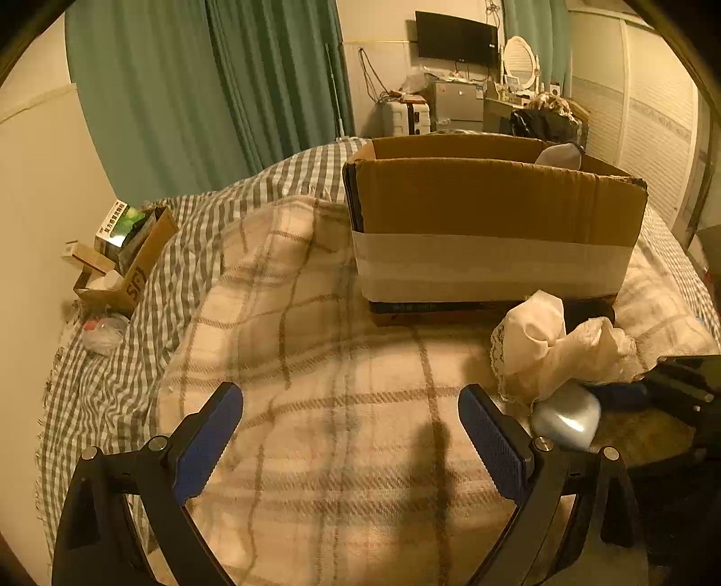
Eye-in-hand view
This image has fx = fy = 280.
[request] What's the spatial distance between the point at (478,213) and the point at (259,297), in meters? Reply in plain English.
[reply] The 3D distance between the point at (478,213) and the point at (259,297) comes to 0.198 m.
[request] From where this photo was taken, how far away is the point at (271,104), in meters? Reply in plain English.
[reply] The picture puts the point at (271,104) at a depth of 1.689 m.
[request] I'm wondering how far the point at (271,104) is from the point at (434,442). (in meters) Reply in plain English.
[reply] The distance of the point at (434,442) from the point at (271,104) is about 2.381 m.
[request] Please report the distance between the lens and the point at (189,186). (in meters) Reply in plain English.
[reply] The scene depth at the point at (189,186) is 1.061 m.
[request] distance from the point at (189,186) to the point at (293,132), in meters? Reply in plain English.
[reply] The point at (189,186) and the point at (293,132) sit about 1.208 m from each other.
